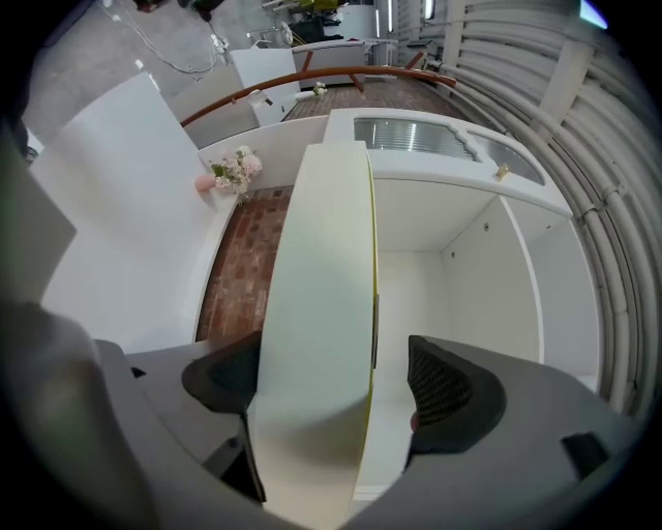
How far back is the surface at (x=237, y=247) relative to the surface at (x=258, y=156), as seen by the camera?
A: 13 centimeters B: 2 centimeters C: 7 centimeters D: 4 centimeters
A
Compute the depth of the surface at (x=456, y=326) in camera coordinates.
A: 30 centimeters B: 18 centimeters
A
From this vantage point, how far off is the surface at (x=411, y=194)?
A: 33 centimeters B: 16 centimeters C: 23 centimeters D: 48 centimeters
C
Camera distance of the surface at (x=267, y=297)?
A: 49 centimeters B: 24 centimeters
A
